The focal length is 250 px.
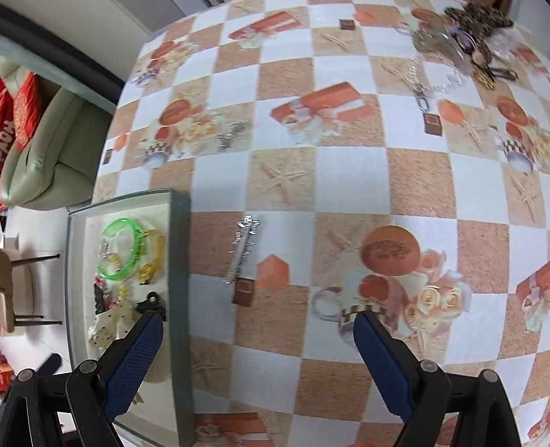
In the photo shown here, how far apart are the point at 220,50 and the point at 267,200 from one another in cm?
24.7

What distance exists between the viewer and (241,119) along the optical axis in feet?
0.858

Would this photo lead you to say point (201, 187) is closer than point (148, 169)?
Yes

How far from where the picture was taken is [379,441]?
0.158 meters

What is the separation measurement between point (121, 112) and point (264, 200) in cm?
30.9

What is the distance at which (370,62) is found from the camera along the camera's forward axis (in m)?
0.231

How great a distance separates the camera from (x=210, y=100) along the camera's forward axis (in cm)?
28.1

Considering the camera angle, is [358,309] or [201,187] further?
[201,187]

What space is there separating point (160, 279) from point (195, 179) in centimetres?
11.6

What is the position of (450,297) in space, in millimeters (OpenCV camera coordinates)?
(153, 59, 173)

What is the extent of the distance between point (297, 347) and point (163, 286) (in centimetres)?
15.3

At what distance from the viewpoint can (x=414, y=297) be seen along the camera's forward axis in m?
0.183

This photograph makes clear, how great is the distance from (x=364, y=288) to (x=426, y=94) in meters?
0.211

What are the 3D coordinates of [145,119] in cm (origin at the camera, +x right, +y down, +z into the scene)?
(-18.5, -15.7, 31.2)

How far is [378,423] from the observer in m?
0.164

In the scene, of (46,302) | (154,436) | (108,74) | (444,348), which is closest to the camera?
(444,348)

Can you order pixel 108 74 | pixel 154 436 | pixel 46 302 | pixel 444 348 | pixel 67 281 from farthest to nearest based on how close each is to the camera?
pixel 46 302, pixel 108 74, pixel 67 281, pixel 154 436, pixel 444 348

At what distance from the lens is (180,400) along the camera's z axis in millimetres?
194

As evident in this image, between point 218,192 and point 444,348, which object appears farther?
point 218,192

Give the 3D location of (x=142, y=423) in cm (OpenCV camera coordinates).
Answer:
(-17.0, 25.8, 21.7)

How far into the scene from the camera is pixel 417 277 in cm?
18.5

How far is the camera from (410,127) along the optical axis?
0.684 ft

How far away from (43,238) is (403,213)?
7.130 feet
